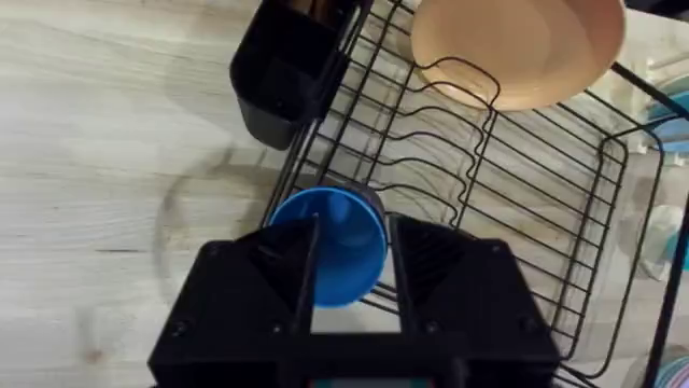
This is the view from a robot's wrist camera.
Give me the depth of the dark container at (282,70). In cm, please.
~36 centimetres
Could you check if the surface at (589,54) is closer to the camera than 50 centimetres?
yes
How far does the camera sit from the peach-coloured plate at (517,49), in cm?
~38 centimetres
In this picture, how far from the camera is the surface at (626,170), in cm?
~51 centimetres
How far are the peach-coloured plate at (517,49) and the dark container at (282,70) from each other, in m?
~0.22 metres
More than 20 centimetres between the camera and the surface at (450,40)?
yes
